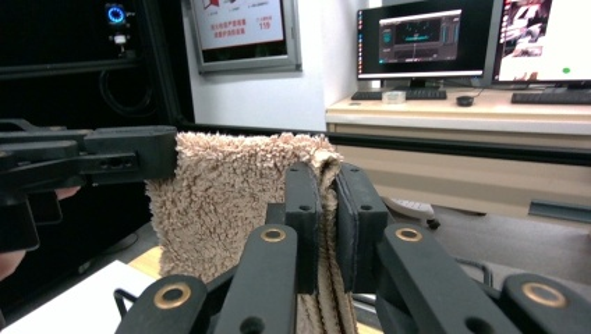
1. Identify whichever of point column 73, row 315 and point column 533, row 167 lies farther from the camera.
Point column 533, row 167
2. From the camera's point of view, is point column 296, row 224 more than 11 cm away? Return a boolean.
False
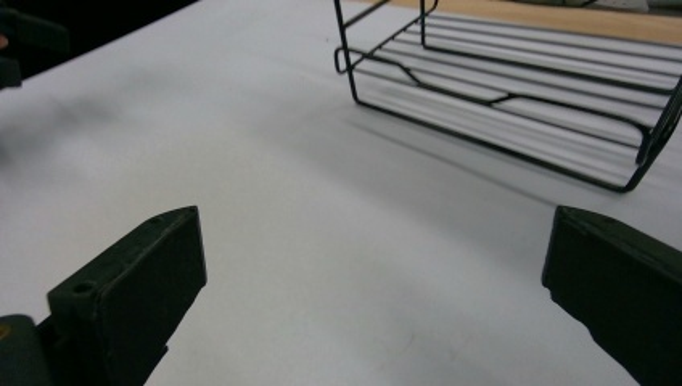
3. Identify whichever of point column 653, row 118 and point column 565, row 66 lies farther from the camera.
Point column 565, row 66
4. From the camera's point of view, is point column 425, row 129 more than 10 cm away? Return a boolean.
True
